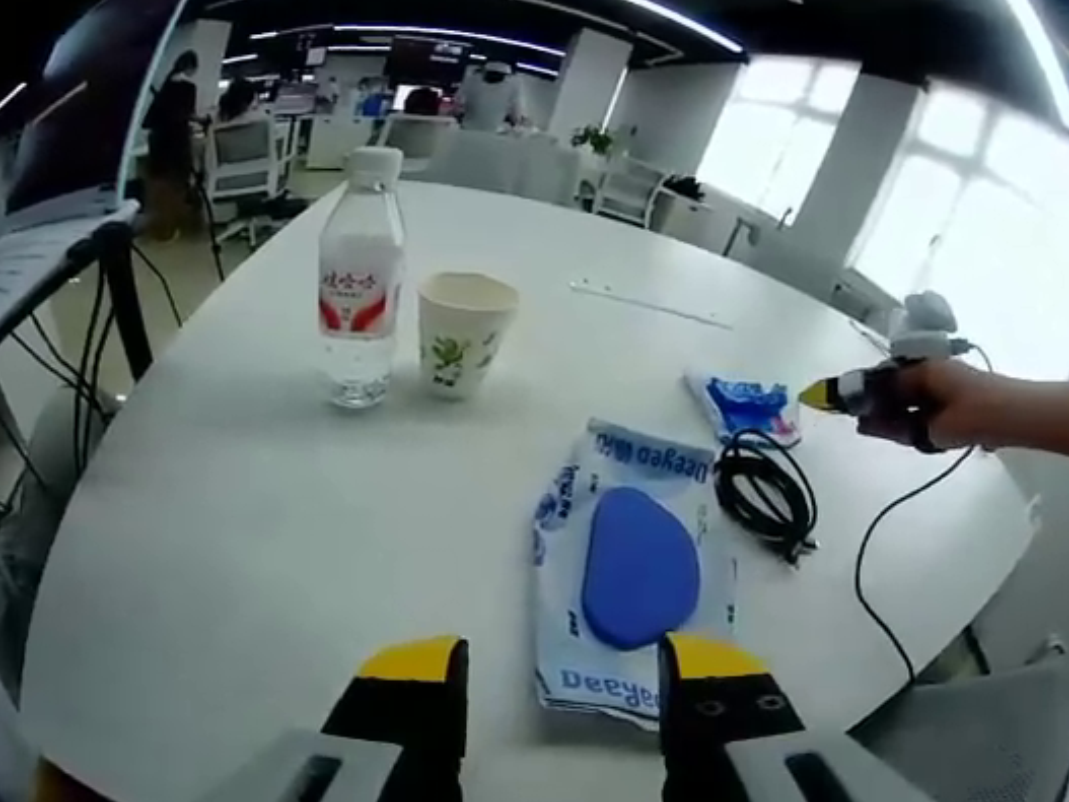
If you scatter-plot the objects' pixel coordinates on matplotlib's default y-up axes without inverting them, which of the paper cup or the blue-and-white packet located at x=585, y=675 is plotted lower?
The paper cup
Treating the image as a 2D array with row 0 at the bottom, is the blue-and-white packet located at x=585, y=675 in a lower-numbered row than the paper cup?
Yes
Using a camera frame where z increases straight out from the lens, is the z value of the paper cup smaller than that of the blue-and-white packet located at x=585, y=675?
No
